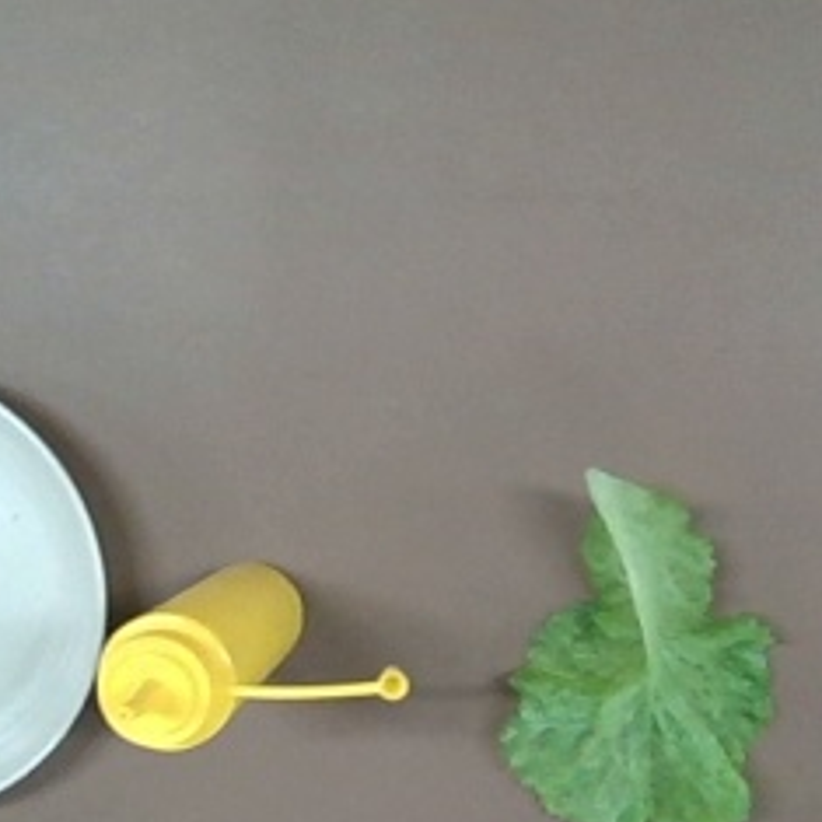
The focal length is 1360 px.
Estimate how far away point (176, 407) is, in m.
0.584
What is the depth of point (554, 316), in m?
0.574
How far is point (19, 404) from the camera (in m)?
0.586
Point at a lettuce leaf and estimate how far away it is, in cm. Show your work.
Location: (641, 687)
Endpoints: (541, 631), (766, 716)
Apparent size = √((766 - 541)² + (716 - 631)²) = 241 px
Real size ≈ 10.5 cm
Distance from the camera = focal length · real size / apparent size = 1360 · 10.5 / 241 = 59.3 cm
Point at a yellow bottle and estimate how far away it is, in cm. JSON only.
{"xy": [197, 659], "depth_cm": 44.7}
